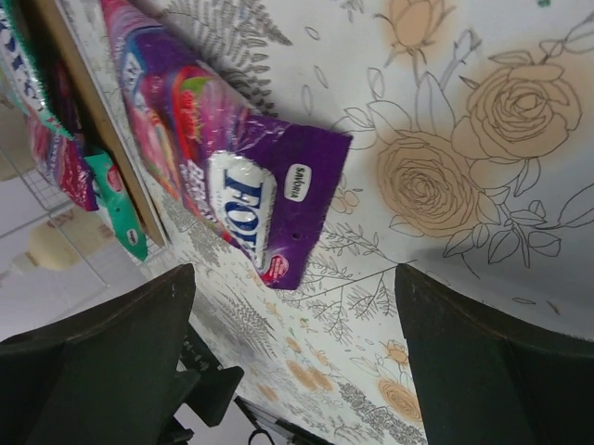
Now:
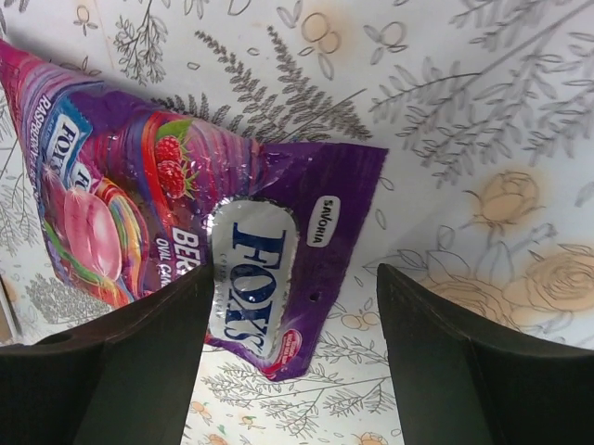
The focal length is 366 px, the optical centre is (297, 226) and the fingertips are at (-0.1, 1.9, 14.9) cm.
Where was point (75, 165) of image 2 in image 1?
[136, 93]
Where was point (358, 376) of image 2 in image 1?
[363, 271]
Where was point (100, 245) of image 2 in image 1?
[155, 153]
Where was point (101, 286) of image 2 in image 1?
[162, 179]
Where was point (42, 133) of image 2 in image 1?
[120, 62]
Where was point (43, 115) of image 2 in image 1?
[120, 49]
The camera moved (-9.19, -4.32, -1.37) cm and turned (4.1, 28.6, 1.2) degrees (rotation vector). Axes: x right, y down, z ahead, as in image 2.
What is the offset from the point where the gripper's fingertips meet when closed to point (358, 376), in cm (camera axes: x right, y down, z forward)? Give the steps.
Match in image 1: (363, 271)
Lens distortion: small
Corrected for the turn = (363, 271) rotated by (-4.1, -28.6, -1.2) degrees = (176, 301)
Shift in x = 176 - 358 = -182 px
Pixels from centre = 176 - 297 = -121 px
Depth = (focal length * move right - pixels from centre * move ahead) / shift = (366 * (-9.19) - (-121) * (-1.37)) / (-182) = (-3363.54 - 165.77) / (-182) = -3529.31 / (-182) = 19.4 cm
Right of the camera = (x - centre x) * depth / focal length = (358 - 297) * 19.4 / 366 = 3.2 cm
Down from the camera = (y - centre y) * depth / focal length = (376 - 226) * 19.4 / 366 = 8.0 cm
From the fingertips = (right, down, depth) - fingertips = (3.2, 8.0, 19.4) - (-0.1, 1.9, 14.9) = (3.3, 6.1, 4.5) cm
Between the fingers? no
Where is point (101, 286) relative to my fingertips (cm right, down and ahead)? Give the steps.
Match in image 1: (162, 179)
Lens distortion: small
Corrected for the turn = (162, 179) rotated by (-4.1, -28.6, -1.2) degrees = (-120, 198)
Shift in x = -120 - 101 = -221 px
Pixels from centre = -120 - 297 = -417 px
Depth = (focal length * move right - pixels from centre * move ahead) / shift = (366 * (-9.19) - (-417) * (-1.37)) / (-221) = (-3363.54 - 571.29) / (-221) = -3934.83 / (-221) = 17.8 cm
Right of the camera = (x - centre x) * depth / focal length = (101 - 297) * 17.8 / 366 = -9.5 cm
Down from the camera = (y - centre y) * depth / focal length = (286 - 226) * 17.8 / 366 = 2.9 cm
From the fingertips = (right, down, depth) - fingertips = (-9.5, 2.9, 17.8) - (-0.1, 1.9, 14.9) = (-9.4, 1.0, 2.9) cm
Between the fingers? no
